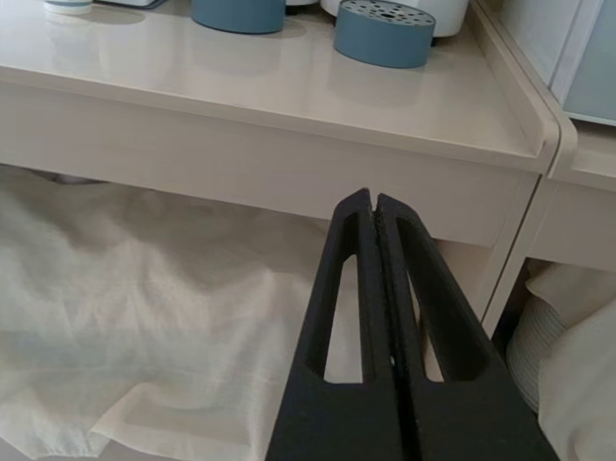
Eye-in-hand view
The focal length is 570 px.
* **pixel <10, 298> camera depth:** 81 centimetres
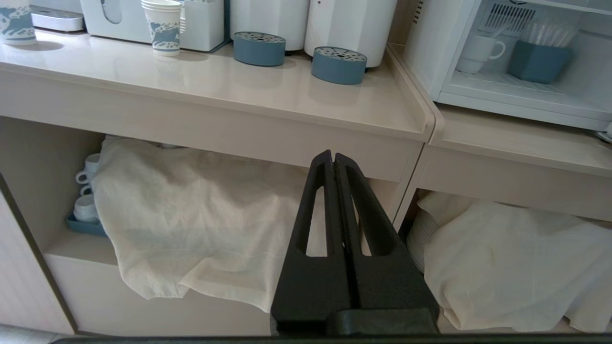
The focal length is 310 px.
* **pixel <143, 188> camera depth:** 81 centimetres
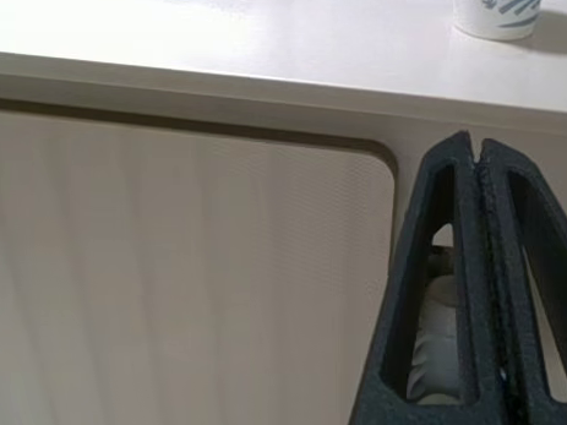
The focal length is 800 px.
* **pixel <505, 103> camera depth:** 42 centimetres
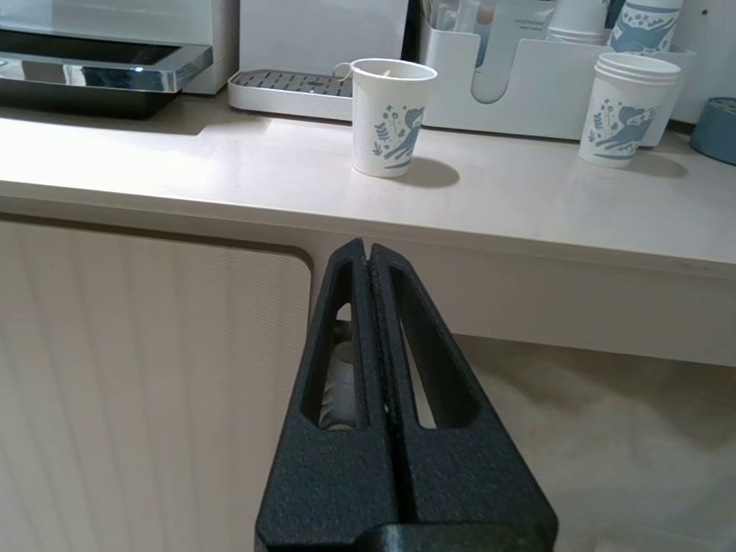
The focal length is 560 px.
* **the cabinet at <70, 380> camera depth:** 54 centimetres
